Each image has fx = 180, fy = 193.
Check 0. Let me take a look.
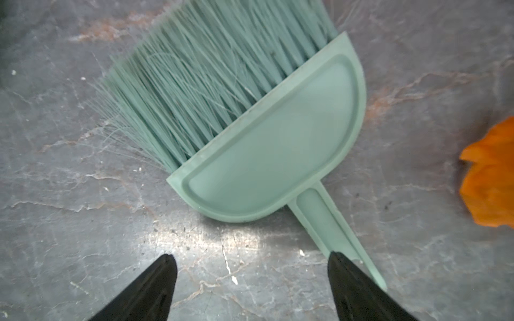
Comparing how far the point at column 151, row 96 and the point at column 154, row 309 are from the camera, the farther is the point at column 151, row 96.
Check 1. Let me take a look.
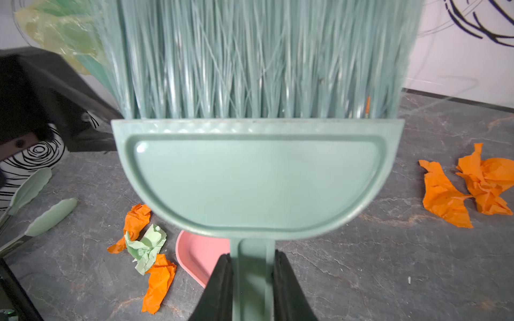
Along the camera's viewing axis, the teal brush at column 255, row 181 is 7.6cm out.
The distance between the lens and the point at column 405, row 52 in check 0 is 9.7cm.
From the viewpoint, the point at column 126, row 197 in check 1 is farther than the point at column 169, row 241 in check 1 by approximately 5.9cm.
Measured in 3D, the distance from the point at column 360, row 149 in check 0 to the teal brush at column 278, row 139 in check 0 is 4.8cm.
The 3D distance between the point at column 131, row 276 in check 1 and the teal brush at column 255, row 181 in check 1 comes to 36.5cm.
